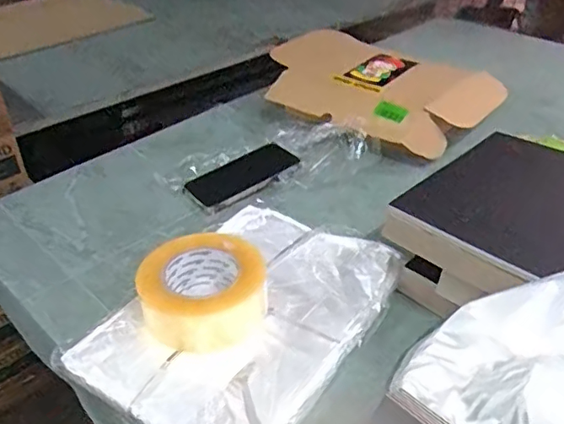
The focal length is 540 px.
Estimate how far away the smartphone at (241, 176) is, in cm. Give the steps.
Opposite edges: (195, 200), (293, 153)
Actual size across the line of sight ≈ 15.4 cm
Size in pixels = √((293 - 195)² + (200 - 153)²) = 109 px
Depth = focal length × actual size / size in pixels = 540 × 15.4 / 109 = 76.3 cm
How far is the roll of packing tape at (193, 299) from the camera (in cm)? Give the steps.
Opposite edges: (136, 292), (266, 292)
Actual size across the line of sight ≈ 13.6 cm
Size in pixels = 266 - 136 = 130 px
Depth = focal length × actual size / size in pixels = 540 × 13.6 / 130 = 56.5 cm
